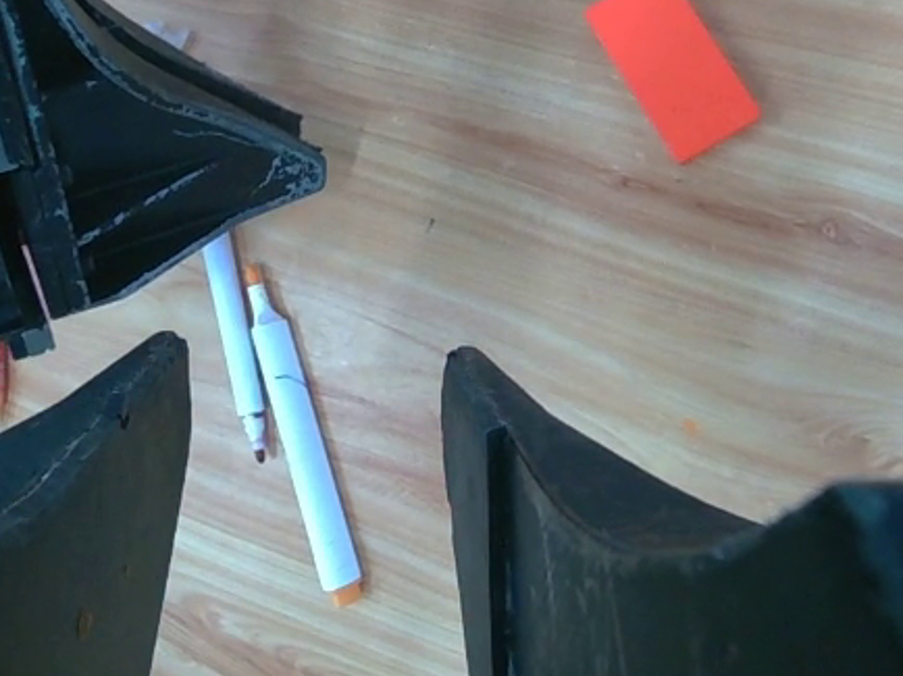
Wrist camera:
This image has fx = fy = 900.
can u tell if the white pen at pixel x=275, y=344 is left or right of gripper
Left

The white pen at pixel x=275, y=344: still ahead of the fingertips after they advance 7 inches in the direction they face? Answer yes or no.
No

